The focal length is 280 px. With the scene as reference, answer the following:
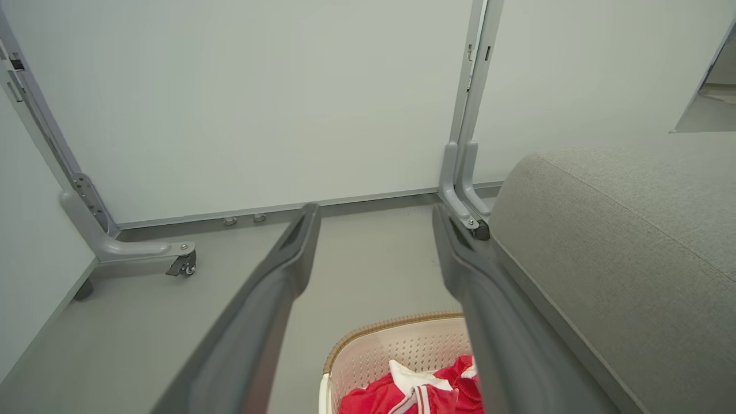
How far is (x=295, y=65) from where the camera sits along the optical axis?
0.64 meters

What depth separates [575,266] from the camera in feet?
1.51

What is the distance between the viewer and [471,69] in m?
0.74

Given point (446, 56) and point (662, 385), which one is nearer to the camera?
point (662, 385)

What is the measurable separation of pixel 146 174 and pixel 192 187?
0.344 ft

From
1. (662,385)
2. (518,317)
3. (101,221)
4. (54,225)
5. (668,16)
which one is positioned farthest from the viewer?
(668,16)

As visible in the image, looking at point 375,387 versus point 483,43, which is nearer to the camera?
point 375,387

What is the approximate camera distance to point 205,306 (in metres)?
0.63

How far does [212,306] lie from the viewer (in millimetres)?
624

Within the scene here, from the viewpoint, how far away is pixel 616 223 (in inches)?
16.12

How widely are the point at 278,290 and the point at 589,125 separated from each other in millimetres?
1191

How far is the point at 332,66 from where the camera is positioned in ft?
2.15

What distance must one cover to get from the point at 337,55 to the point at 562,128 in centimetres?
76.7

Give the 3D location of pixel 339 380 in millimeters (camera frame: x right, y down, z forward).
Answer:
(-42, 268, 408)

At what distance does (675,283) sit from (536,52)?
0.66 m

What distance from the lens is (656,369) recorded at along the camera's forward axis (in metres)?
0.35

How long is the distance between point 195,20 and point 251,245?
546mm

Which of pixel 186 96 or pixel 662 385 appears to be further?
pixel 186 96

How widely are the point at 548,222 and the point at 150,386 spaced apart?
30.84 inches

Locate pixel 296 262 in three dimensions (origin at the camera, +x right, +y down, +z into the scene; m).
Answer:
(-0.021, 0.018, 0.081)

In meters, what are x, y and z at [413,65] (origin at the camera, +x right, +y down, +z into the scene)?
(0.114, -0.333, 0.701)

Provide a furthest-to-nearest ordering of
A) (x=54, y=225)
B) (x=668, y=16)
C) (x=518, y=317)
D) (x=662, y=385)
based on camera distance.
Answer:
(x=668, y=16) > (x=54, y=225) > (x=662, y=385) > (x=518, y=317)

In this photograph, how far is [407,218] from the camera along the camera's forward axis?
2.964 ft
